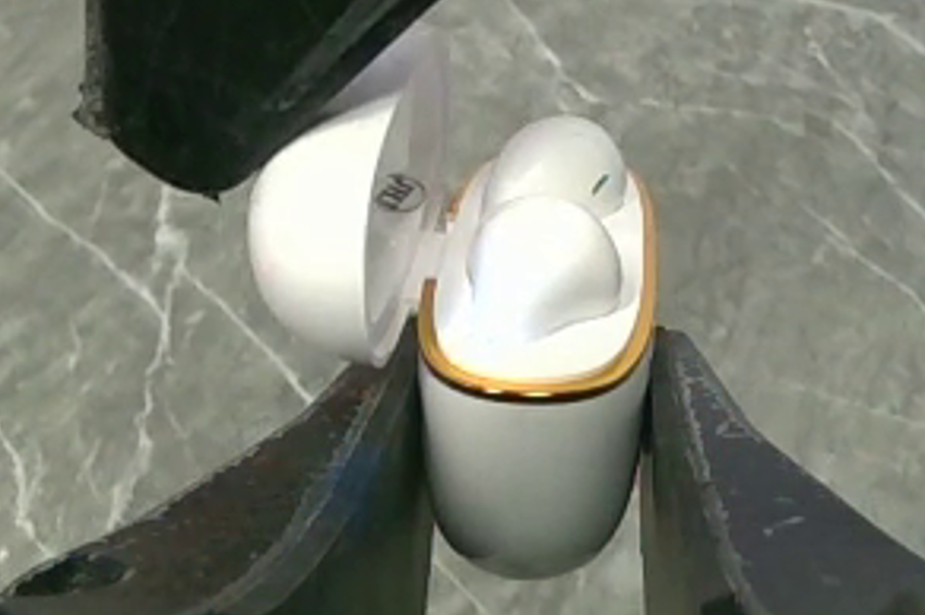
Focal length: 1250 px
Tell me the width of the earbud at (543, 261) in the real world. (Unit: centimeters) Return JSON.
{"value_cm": 1.4}
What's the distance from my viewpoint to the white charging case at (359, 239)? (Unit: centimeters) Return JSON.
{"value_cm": 11.5}
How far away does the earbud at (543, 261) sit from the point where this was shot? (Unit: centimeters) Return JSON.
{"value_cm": 11.7}
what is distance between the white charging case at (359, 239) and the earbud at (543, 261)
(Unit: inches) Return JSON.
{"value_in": 0.7}
